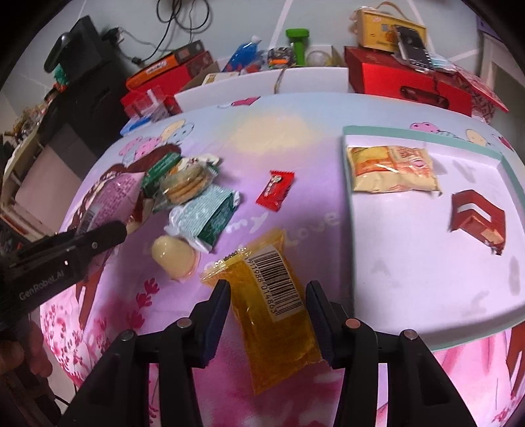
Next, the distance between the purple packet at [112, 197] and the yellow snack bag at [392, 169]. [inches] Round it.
around 9 inches

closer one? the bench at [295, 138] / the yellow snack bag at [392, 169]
the yellow snack bag

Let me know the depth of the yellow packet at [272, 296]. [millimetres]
around 111 millimetres

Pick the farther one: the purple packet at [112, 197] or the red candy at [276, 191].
the red candy

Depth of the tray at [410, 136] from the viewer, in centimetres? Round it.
around 18 centimetres

